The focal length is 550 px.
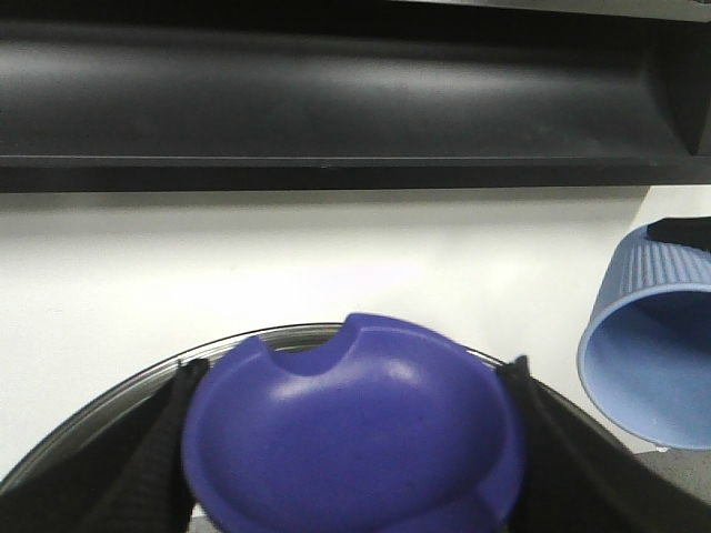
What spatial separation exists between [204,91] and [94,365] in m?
0.226

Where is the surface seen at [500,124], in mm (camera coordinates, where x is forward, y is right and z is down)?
(408, 107, -89)

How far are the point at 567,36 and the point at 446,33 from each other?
9.9 centimetres

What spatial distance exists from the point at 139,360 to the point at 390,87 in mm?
282

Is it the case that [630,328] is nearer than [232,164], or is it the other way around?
[630,328]

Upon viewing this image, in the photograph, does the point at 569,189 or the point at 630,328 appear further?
the point at 569,189

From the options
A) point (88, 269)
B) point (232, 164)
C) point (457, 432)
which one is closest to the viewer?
point (457, 432)

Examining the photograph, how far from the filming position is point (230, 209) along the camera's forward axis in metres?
0.417

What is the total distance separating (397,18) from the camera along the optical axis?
39.1 centimetres

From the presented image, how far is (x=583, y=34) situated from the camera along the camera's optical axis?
0.428m

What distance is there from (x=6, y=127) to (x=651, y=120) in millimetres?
457

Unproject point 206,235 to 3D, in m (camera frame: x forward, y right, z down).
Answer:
(0.417, -0.114, -0.006)

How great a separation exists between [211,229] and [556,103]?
0.920ft

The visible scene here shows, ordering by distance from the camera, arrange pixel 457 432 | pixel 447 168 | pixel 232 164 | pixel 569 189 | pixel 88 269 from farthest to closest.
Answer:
pixel 569 189 > pixel 88 269 > pixel 447 168 > pixel 232 164 > pixel 457 432

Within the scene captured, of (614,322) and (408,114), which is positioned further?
(408,114)

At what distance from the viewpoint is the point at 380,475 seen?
0.294ft

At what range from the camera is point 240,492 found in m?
0.084

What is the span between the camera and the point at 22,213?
38.4cm

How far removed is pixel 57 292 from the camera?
40.1 cm

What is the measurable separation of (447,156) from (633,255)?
160mm

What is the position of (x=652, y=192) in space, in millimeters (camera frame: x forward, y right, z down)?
(502, 269, -47)

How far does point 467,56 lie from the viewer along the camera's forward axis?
41.1 centimetres

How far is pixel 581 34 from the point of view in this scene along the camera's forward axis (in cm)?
42.8
